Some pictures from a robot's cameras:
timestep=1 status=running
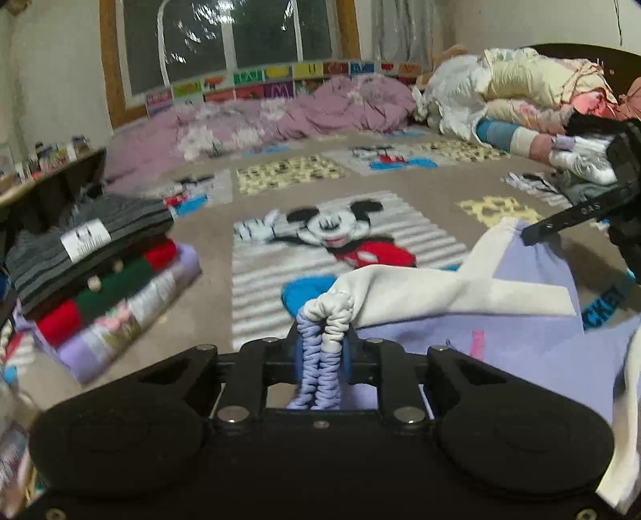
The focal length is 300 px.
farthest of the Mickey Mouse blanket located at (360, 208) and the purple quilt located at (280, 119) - the purple quilt
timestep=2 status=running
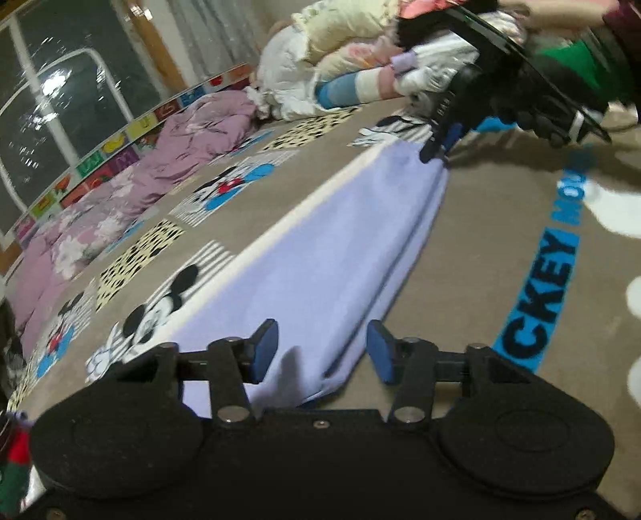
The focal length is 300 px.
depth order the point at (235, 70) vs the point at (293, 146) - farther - the point at (235, 70)
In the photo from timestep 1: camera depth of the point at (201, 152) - 1.14 m
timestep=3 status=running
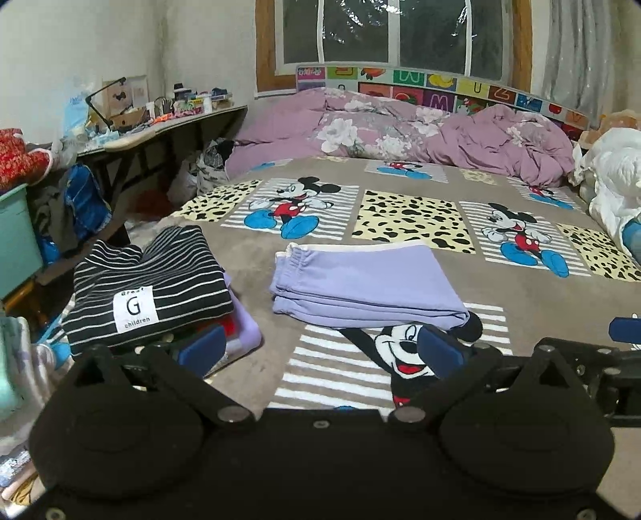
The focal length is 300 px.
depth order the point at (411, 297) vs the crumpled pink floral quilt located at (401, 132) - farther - the crumpled pink floral quilt located at (401, 132)
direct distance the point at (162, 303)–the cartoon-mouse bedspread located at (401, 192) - 0.73 m
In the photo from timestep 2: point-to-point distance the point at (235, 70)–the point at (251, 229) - 1.56 m
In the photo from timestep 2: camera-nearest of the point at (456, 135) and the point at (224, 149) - the point at (456, 135)
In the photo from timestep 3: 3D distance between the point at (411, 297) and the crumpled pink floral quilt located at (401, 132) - 0.97 m
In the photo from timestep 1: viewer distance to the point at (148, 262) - 0.28 m
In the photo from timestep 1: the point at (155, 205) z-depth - 0.28 m
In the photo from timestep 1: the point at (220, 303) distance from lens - 0.31 m
